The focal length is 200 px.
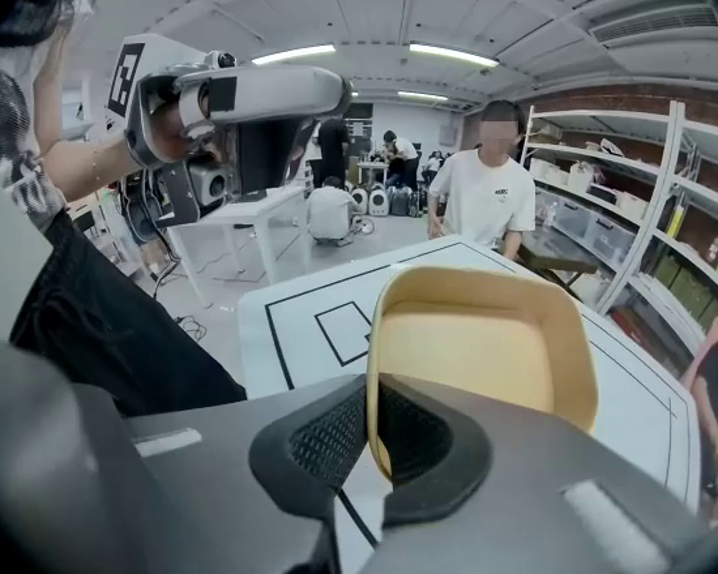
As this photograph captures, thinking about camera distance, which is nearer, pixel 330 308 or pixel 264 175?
pixel 264 175

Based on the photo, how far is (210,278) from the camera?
172.2cm

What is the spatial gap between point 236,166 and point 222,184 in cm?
1.9

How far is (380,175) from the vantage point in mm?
3588

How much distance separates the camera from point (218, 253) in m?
2.091

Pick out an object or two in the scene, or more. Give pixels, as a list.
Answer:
- small black square (347, 326)

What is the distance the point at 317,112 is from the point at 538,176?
3083 millimetres

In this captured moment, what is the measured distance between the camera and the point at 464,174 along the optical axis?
29.52 inches

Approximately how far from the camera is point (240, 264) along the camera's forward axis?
1838mm

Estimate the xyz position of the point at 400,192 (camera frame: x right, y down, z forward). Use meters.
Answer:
(0.668, -1.572, 2.998)

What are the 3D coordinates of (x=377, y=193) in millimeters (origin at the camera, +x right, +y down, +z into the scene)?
(287, -1490, 2926)

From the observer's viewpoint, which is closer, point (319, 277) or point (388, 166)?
point (319, 277)

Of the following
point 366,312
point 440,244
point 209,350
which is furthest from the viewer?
point 209,350

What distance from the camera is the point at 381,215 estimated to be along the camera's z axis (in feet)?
10.210

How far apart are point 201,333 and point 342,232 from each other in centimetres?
151.8

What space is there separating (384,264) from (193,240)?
319.8cm

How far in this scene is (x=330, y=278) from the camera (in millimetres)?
369

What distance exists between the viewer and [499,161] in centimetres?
62.4
